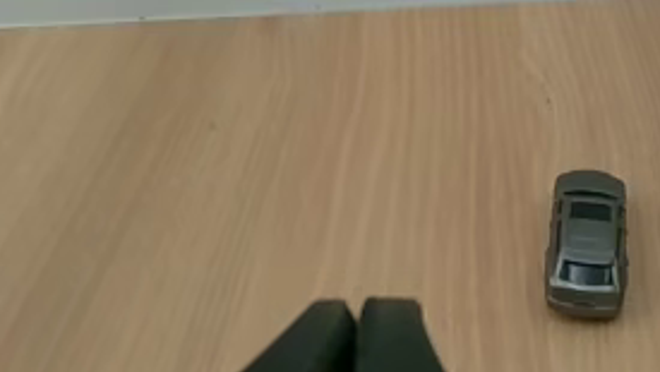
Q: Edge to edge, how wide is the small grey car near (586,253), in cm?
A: 2.5
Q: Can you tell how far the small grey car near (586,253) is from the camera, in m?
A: 0.294
